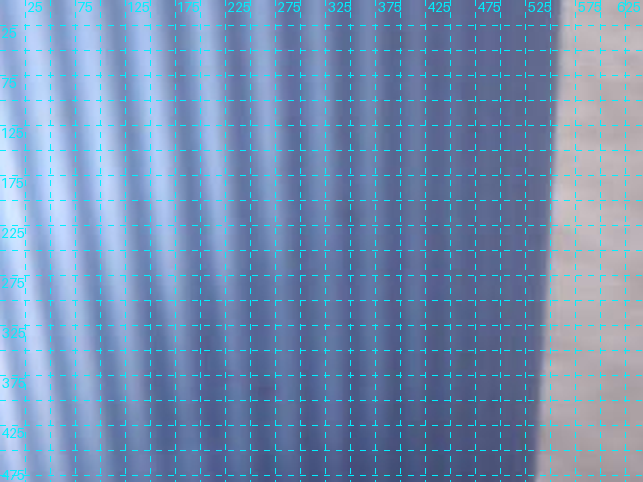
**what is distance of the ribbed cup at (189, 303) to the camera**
67 mm.

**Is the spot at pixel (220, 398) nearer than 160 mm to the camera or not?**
Yes.

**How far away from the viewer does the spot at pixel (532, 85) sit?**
76 mm.

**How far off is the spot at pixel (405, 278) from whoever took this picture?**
71 mm.

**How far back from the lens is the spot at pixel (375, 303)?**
70 mm.

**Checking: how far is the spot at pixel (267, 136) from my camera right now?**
65 mm.

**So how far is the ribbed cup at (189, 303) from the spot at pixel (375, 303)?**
14 mm.

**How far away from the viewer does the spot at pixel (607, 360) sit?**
293 mm.

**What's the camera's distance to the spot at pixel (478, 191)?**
74 mm.

